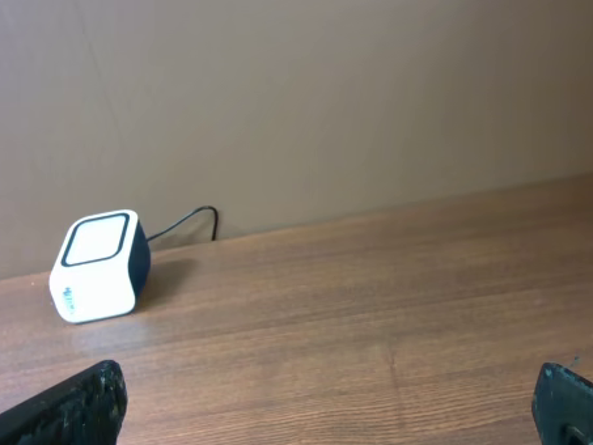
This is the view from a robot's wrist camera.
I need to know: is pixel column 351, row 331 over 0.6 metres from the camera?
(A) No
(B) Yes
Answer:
A
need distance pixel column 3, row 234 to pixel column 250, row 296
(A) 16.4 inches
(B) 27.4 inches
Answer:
A
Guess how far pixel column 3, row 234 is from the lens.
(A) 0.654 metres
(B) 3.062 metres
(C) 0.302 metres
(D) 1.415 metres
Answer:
A
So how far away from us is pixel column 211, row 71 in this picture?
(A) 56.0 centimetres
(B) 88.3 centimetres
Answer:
A
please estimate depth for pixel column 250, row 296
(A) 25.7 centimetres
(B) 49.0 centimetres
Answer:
B
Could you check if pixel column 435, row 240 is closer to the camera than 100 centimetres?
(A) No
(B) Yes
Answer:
B
